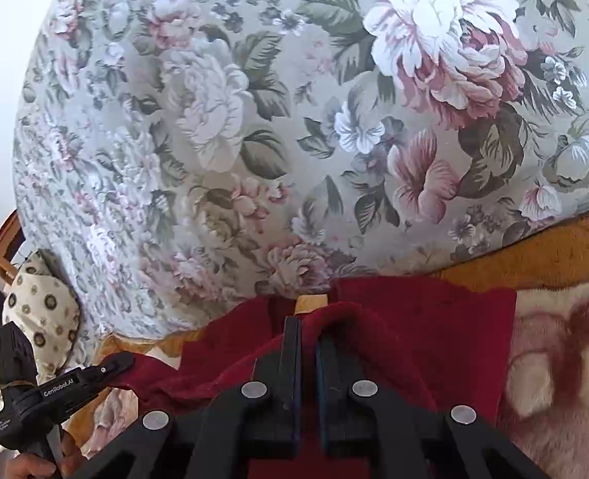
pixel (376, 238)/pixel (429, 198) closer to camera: pixel (429, 198)
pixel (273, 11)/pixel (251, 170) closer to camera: pixel (273, 11)
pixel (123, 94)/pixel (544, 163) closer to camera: pixel (544, 163)
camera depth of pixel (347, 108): 0.229 m
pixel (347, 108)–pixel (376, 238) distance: 0.112 m
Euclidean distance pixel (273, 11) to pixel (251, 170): 0.150 m
